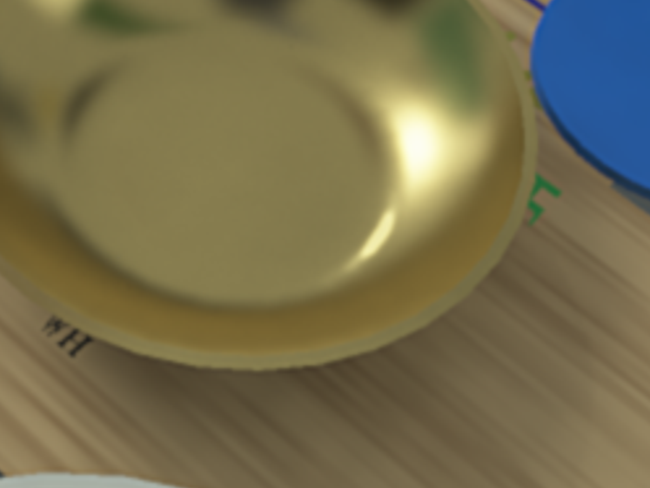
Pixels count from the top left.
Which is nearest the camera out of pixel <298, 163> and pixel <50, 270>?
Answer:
pixel <50, 270>
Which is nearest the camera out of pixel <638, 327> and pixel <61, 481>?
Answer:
pixel <61, 481>
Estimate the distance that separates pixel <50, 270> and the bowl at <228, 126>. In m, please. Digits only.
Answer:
0.065
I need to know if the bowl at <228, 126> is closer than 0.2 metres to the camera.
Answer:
nope
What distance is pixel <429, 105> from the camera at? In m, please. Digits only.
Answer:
0.300
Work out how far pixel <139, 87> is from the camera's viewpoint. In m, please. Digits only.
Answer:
0.300
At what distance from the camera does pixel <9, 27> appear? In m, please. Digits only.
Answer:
0.284
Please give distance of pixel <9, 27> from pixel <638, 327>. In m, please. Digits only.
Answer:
0.166
